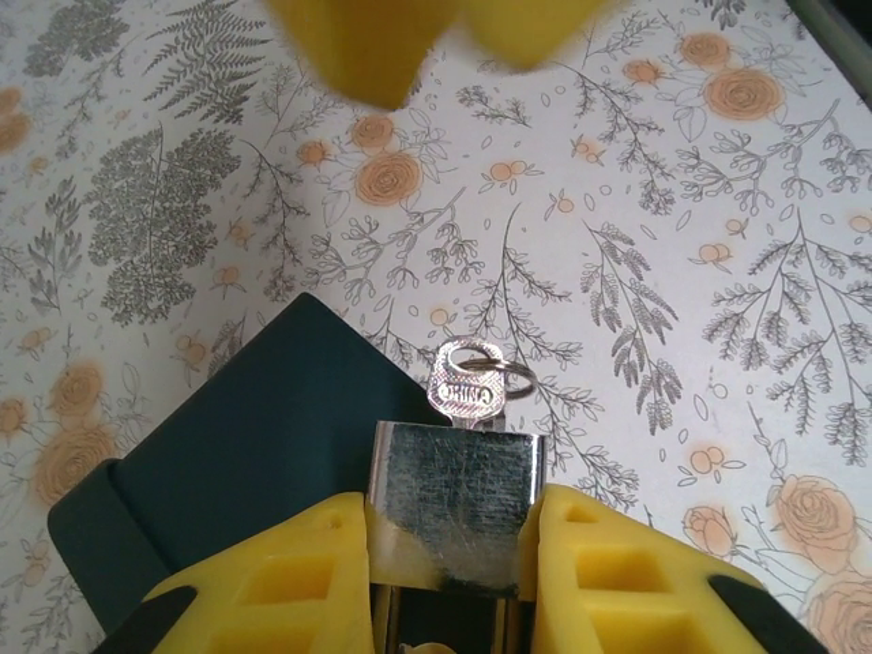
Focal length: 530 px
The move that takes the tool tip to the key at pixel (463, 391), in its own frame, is 2 millimeters right, 20 millimeters up and 12 millimeters forward.
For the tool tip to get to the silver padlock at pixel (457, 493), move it 1 millimeter right, 11 millimeters up and 5 millimeters back.
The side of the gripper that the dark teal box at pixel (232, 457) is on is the left.
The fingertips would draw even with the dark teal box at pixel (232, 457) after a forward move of 18 millimeters.
